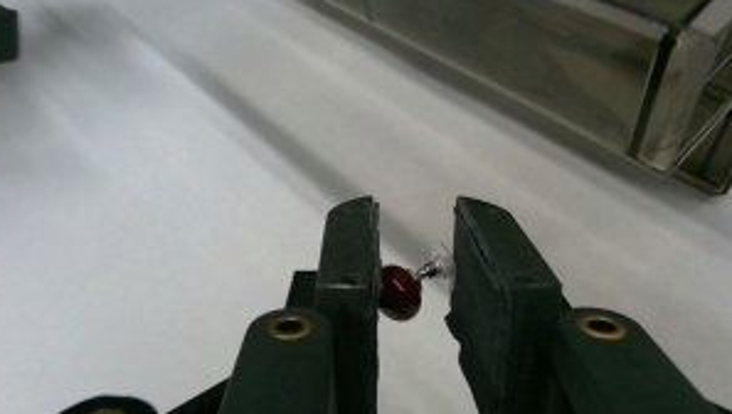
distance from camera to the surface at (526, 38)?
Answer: Roughly 9.7 centimeters
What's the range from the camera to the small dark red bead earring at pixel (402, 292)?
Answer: Roughly 8.8 centimeters
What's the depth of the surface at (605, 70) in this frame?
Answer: Roughly 8.8 centimeters
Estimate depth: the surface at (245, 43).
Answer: Roughly 26.5 centimeters
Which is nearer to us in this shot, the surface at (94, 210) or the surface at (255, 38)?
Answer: The surface at (94, 210)
